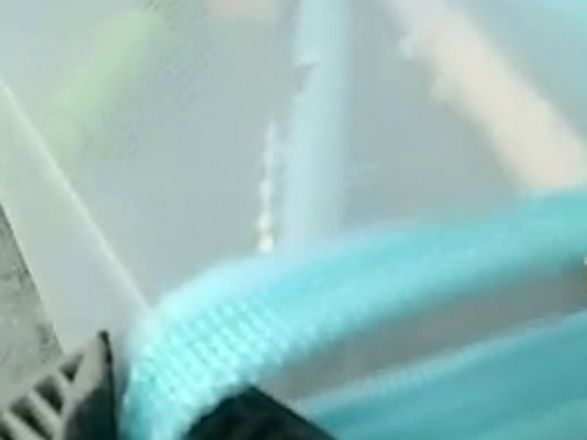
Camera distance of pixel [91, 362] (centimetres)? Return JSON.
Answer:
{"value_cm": 12.2}
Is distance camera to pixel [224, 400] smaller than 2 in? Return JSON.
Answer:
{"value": false}
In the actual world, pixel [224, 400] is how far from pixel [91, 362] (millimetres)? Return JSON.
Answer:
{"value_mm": 18}
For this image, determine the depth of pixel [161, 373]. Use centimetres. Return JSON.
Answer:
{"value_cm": 11.5}
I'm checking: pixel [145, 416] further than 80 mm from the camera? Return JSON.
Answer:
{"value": true}
